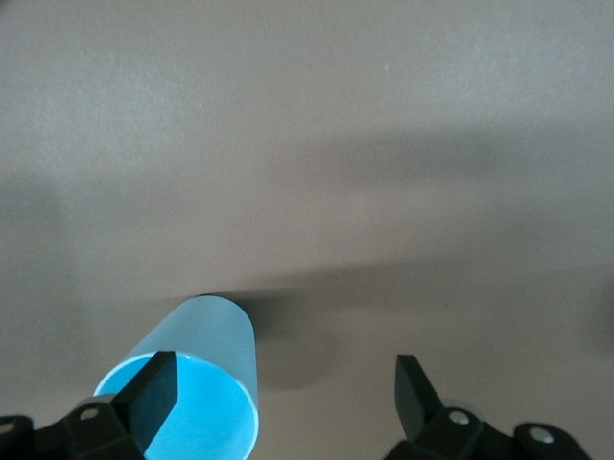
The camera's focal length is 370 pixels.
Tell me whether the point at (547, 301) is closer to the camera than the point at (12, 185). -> No
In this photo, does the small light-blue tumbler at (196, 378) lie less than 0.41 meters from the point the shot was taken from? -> Yes
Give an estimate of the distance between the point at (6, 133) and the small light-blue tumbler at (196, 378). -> 0.18 meters
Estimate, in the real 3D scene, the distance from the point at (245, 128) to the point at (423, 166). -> 0.11 meters
